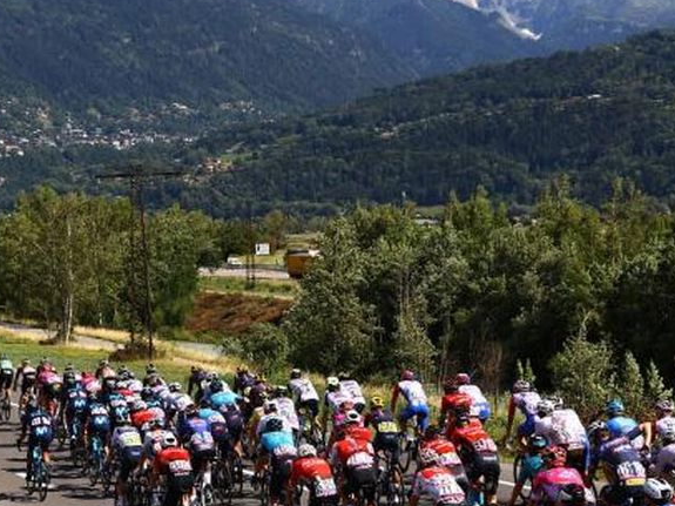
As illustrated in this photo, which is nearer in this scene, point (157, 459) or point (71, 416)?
point (157, 459)

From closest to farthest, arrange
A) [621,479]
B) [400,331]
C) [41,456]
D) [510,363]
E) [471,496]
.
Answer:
[621,479], [471,496], [41,456], [400,331], [510,363]

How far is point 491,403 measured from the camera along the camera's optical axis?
35.5 meters

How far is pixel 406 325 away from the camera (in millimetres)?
55432

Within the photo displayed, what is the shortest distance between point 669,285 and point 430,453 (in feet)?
176

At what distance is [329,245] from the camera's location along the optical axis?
70.3m

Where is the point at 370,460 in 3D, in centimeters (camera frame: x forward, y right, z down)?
(1515, 42, 263)

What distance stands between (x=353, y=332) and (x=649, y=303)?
16579 millimetres

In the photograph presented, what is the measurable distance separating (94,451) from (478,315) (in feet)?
162

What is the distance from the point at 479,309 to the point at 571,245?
7275 millimetres

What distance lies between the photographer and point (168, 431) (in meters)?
17.9

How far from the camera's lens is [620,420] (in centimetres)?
1668

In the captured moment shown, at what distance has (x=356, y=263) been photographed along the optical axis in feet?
225

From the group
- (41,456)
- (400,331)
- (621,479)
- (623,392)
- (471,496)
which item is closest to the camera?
(621,479)

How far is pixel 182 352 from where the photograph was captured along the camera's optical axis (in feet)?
227

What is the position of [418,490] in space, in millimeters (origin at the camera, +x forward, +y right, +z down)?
(14488, 981, 2871)

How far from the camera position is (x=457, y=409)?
733 inches

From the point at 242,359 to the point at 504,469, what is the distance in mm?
38918

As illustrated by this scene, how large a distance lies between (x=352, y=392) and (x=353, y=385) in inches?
22.5

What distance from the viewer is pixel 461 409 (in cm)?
1851

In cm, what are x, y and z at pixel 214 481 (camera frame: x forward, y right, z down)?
(2170, -223, 414)

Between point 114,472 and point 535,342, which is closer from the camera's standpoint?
point 114,472

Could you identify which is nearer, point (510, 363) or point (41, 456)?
point (41, 456)
